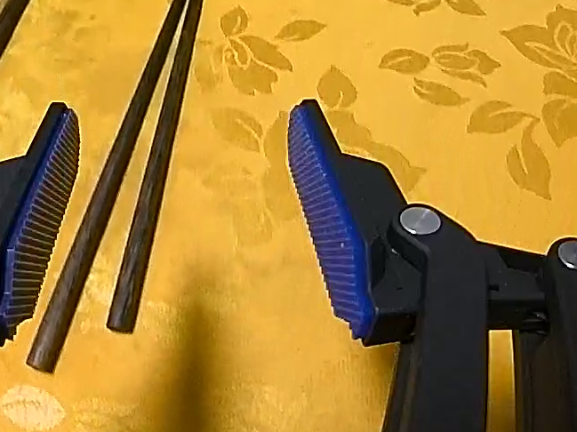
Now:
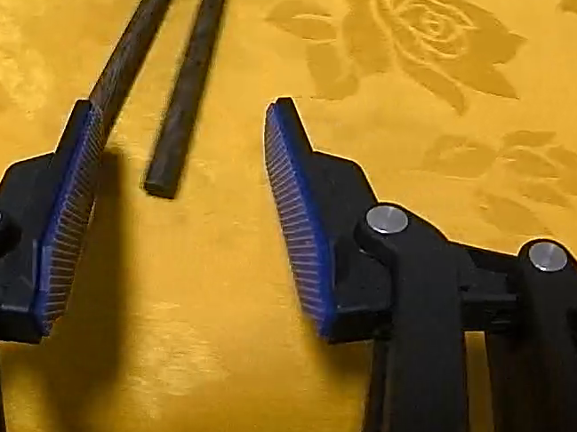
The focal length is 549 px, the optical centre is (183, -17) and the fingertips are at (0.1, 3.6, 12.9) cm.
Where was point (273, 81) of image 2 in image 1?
[206, 238]
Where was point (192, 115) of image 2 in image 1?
[142, 271]
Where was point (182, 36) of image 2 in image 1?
[132, 206]
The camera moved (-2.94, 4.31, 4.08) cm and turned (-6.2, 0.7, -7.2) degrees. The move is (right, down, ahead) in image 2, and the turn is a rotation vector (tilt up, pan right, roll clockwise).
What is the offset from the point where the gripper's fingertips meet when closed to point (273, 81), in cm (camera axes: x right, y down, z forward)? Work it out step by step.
Match in image 1: (206, 238)
Lens distortion: noticeable, but triangulation still works here
Without the rotation = (206, 238) rotated by (6.2, -0.7, 7.2) degrees = (171, 169)
Disparity in x = 171 − 273 = -102 px
Pixels from centre = 171 − 183 = -12 px
Depth = (focal length × move right − pixels from centre × move ahead) ÷ disparity = (549 × (-2.94) − (-12) × 4.08) ÷ (-102) = (-1614.06 − (-48.96)) ÷ (-102) = -1565.1 ÷ (-102) = 15.3 cm
Right of the camera = (x − centre x) × depth ÷ focal length = (273 − 183) × 15.3 ÷ 549 = 2.5 cm
Down from the camera = (y − centre y) × depth ÷ focal length = (81 − (-17)) × 15.3 ÷ 549 = 2.7 cm
Offset = (right, down, depth) − fingertips = (2.5, 2.7, 15.3) − (0.1, 3.6, 12.9) = (2.4, -0.9, 2.4) cm
Between the fingers? no
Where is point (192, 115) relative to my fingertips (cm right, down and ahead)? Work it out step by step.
Match in image 1: (142, 271)
Lens distortion: too large to triangulate
Estimated depth ≈ 13.8 cm
Right of the camera = (x − centre x) × depth ÷ focal length = (192 − 183) × 13.8 ÷ 549 = 0.2 cm
Down from the camera = (y − centre y) × depth ÷ focal length = (115 − (-17)) × 13.8 ÷ 549 = 3.3 cm
Offset = (right, down, depth) − fingertips = (0.2, 3.3, 13.8) − (0.1, 3.6, 12.9) = (0.1, -0.3, 0.9) cm
Between the fingers? maybe
